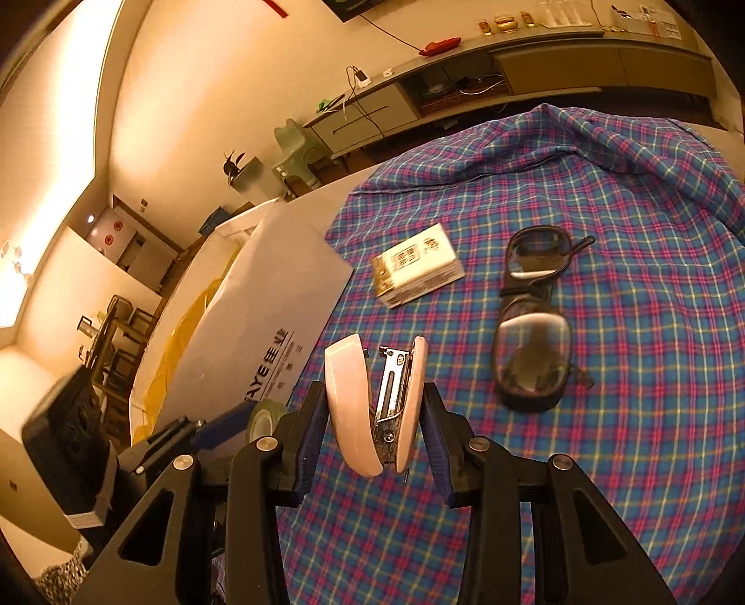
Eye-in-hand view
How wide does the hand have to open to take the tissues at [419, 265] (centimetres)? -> About 7cm
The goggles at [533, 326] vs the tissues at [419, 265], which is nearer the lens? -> The goggles
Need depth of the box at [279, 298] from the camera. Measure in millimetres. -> About 248mm
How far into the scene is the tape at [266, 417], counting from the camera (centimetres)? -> About 15cm
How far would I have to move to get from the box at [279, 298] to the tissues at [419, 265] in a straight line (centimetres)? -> About 13cm
